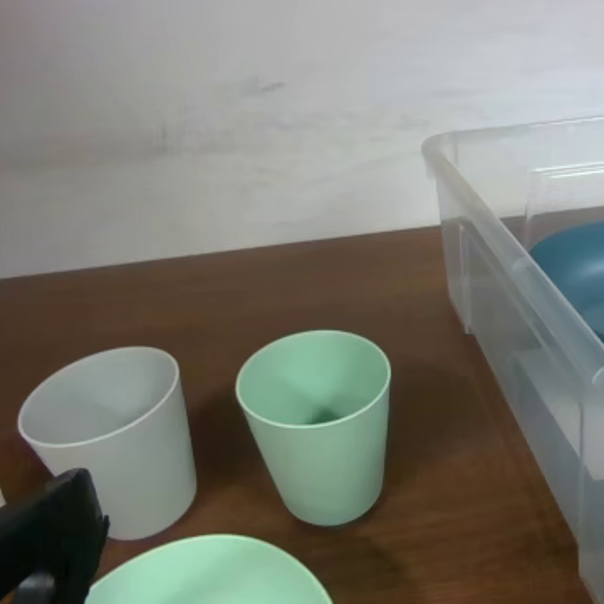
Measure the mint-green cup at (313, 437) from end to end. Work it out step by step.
Actual span ≈ 10.1 cm
Edges: (313, 331), (313, 522)
Apparent span = 522 - 331 = 191 px
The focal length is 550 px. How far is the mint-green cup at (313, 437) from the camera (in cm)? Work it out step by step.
Depth = focal length · actual span / apparent span = 550 · 10.1 / 191 = 29.1 cm
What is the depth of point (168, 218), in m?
0.606
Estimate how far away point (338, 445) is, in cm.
24.7
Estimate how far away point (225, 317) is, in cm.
49.4
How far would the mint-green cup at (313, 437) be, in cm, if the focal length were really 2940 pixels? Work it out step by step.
Depth = focal length · actual span / apparent span = 2940 · 10.1 / 191 = 155.5 cm
